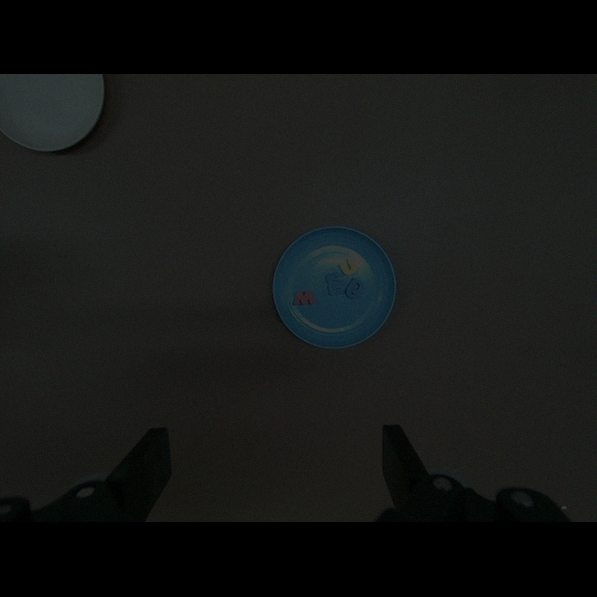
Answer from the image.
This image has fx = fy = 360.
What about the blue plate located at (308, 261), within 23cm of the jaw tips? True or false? False.
